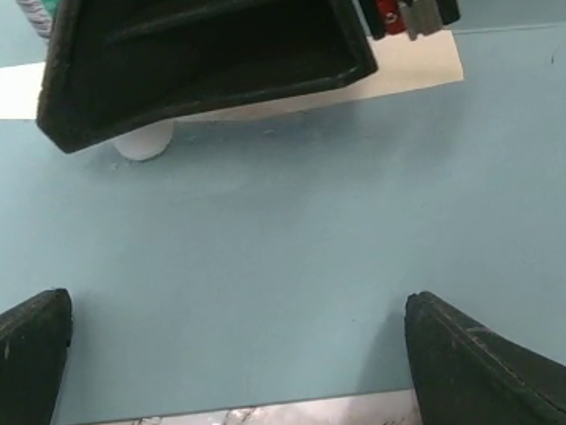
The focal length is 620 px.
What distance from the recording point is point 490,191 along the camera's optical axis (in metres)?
0.173

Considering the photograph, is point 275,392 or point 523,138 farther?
point 523,138

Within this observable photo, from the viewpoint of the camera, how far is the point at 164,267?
159 mm

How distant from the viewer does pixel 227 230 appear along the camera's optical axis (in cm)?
16.5

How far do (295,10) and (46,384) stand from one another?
0.310 ft

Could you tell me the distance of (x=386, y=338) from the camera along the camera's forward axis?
0.152 meters

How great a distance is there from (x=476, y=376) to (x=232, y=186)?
3.56 inches

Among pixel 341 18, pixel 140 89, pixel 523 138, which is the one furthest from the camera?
pixel 523 138

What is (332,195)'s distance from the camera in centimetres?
17.1

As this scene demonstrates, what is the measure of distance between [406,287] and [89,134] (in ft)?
0.286

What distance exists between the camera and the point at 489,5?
20.9 centimetres

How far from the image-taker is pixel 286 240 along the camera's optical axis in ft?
0.538

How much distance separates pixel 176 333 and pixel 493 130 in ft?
0.353

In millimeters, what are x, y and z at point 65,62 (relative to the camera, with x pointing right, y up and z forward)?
(-47, 32, 132)

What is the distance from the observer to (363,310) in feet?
0.509

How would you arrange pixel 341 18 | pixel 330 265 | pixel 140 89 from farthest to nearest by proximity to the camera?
pixel 330 265, pixel 140 89, pixel 341 18

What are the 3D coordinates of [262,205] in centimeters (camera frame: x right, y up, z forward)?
(-0.6, 0.2, 16.9)

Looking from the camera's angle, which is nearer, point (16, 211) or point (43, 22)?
point (43, 22)

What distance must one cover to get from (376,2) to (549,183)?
0.084m

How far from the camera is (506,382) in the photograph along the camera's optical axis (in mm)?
90

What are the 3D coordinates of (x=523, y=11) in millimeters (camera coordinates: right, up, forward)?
(79, 66, 208)

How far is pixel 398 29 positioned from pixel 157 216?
79 mm

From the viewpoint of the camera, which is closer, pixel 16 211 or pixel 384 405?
pixel 384 405
